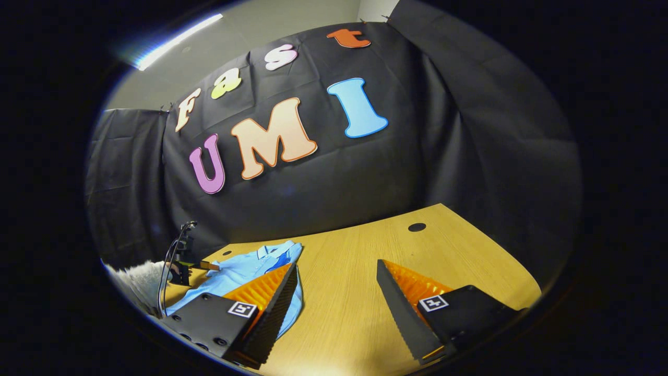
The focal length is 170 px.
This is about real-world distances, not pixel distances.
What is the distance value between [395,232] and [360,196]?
22.3 centimetres

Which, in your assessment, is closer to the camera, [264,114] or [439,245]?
[439,245]

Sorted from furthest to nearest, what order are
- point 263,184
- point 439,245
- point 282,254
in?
point 263,184 → point 282,254 → point 439,245

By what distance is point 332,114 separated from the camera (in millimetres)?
610

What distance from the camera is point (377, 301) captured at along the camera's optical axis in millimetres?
229

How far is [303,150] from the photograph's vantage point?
643 mm

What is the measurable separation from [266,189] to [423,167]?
660mm

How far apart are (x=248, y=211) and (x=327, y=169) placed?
44.2 cm

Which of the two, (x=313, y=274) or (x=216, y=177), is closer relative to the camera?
(x=313, y=274)

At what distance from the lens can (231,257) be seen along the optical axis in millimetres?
617

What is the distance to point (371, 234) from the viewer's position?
0.53 metres

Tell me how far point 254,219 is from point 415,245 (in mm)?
690

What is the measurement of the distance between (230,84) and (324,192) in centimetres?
90.5

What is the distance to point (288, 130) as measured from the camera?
2.102ft

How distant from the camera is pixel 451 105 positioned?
0.49 m

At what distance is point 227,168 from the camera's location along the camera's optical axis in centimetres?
68.2

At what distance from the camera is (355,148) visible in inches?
23.95

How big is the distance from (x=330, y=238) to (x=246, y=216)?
1.436 feet

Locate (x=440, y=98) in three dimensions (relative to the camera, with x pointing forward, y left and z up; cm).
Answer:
(49.5, -45.7, 45.9)

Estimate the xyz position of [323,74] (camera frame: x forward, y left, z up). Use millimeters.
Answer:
(591, 46, 628)

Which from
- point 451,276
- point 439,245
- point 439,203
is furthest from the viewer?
point 439,203

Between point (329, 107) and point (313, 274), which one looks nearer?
point (313, 274)

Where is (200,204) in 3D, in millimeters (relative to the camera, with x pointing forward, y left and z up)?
(738, 769, -73)
